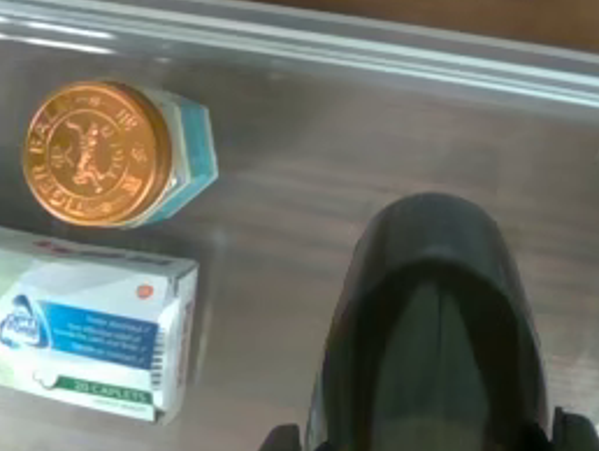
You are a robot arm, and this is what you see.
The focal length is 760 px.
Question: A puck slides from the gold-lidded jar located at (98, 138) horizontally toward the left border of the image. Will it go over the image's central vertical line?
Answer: No

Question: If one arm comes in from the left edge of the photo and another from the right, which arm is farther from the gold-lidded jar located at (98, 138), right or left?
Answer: Right

